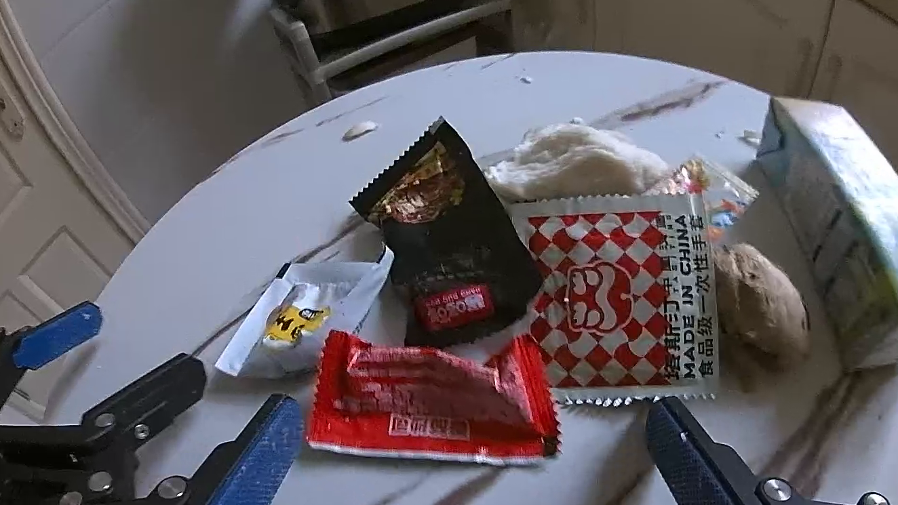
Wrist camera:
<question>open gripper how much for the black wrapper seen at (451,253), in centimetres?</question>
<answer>Something like 5.0 centimetres.</answer>
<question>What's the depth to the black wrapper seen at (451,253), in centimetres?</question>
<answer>Approximately 15.1 centimetres.</answer>
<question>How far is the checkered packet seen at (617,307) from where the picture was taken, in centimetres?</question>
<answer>It's roughly 13.0 centimetres from the lens.</answer>
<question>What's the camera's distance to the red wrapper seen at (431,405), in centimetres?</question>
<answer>That's 12.9 centimetres.</answer>
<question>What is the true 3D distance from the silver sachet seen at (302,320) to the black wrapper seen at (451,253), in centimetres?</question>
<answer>Somewhere around 6.5 centimetres.</answer>
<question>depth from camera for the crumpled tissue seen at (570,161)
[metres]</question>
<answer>Depth: 0.145 metres.</answer>
